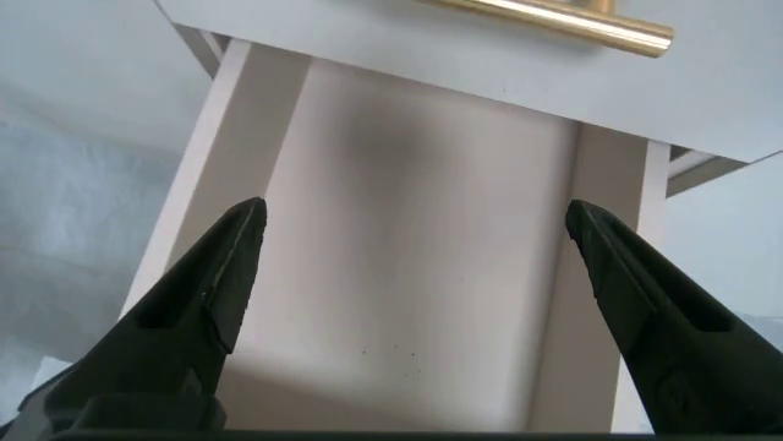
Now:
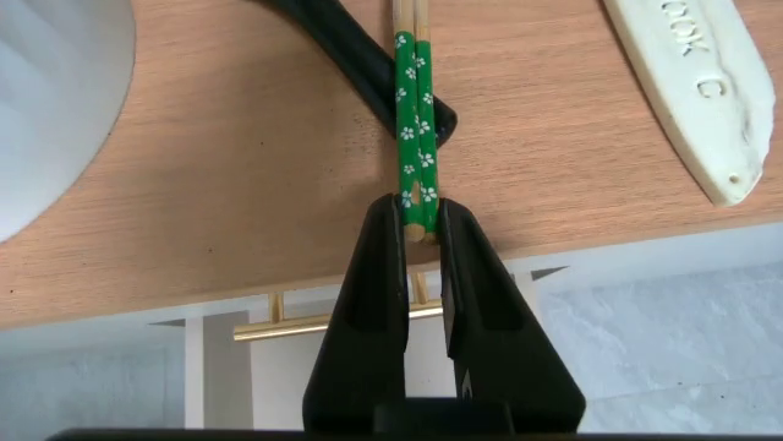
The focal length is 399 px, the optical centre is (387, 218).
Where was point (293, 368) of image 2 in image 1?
[311, 201]
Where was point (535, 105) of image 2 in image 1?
out of view
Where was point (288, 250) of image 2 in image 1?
out of view
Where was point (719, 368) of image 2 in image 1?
out of view
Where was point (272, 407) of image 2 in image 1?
[273, 230]
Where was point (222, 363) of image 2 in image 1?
[242, 135]
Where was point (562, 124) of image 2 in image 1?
out of view
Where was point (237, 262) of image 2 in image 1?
out of view
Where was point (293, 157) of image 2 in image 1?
out of view
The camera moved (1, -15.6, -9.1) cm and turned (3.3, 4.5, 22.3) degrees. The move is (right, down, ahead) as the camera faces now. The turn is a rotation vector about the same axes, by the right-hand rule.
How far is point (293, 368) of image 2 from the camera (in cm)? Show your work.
Match in image 1: (311, 201)
Lens distortion: small
Without the rotation = (311, 201) rotated by (-3.3, -4.5, -22.3) degrees = (282, 260)
Shift in y = 260 - 368 = -108 px
Pixels from centre = 260 - 218 = 42 px
Depth = (focal length * move down - pixels from centre * move ahead) / shift = (399 * (-15.6) - 42 * (-9.1)) / (-108) = (-6224.4 - (-382.2)) / (-108) = -5842.2 / (-108) = 54.1 cm
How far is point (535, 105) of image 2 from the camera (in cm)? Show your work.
Match in image 1: out of view, so can't triangulate
Depth by eye: about 17.2 cm
